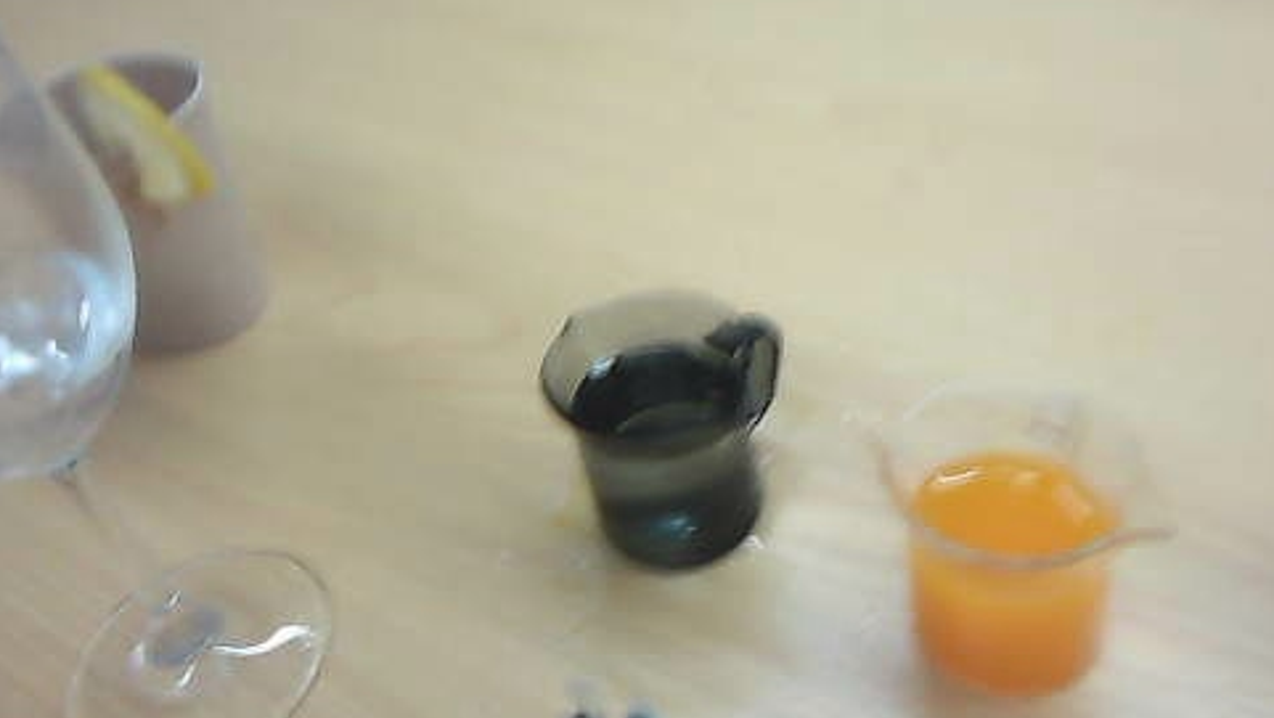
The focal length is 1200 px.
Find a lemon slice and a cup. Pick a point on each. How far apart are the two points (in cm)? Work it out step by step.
Lemon slice: at (144, 152), depth ≈ 37.8 cm
Cup: at (663, 377), depth ≈ 36.1 cm
Gap in the image plane ≈ 17.7 cm
Depth gap = 37.8 - 36.1 = 1.7 cm
Distance = sqrt(gap in the image plane^2 + depth gap^2) = sqrt(17.7^2 + 1.7^2) = 17.8 cm
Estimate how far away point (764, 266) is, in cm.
45.6
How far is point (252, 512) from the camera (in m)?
0.388
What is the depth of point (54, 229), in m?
0.247
